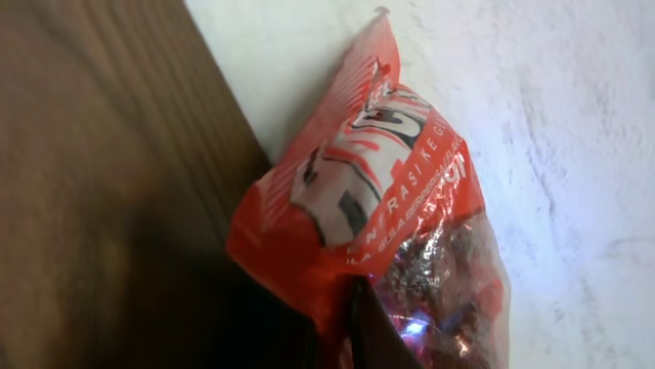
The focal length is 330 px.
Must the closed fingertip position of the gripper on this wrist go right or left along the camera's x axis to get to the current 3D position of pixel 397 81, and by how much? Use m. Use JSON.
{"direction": "right", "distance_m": 0.035}

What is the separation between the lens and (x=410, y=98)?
14.4 centimetres

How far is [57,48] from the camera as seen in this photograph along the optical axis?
12.9 cm

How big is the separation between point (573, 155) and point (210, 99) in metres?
0.181

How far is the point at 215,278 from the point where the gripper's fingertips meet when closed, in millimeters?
87

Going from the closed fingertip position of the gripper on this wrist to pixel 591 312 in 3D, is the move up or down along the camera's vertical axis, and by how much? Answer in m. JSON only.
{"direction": "down", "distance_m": 0.033}

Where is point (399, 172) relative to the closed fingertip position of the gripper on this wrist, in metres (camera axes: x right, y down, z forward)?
(0.023, -0.038, 0.004)

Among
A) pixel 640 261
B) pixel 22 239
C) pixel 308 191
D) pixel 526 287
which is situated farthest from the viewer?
pixel 526 287

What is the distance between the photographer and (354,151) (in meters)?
0.094

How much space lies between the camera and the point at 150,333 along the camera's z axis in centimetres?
13.3

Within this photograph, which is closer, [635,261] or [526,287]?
[635,261]

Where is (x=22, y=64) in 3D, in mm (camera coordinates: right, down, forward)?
(-109, -43, 119)

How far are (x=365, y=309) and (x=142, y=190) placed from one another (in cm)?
11.5

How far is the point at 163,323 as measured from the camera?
0.451 ft

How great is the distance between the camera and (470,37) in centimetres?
14.1

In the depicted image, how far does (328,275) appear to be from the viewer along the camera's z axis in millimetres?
76

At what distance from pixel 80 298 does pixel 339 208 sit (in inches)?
4.05

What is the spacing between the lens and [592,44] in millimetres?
125

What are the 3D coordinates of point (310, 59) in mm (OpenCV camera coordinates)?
(-7, -65, 175)

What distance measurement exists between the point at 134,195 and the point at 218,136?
0.058 metres

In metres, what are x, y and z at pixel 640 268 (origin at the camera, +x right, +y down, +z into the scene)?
(0.147, 0.040, 0.153)

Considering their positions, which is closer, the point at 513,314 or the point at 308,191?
the point at 308,191

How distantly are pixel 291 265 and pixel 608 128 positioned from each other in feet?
0.468

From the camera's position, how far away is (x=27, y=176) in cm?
11.2

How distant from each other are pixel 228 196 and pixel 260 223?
10.4cm

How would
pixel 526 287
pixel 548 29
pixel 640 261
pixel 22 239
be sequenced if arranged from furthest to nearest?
pixel 526 287
pixel 640 261
pixel 548 29
pixel 22 239

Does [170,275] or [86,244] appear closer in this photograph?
[86,244]
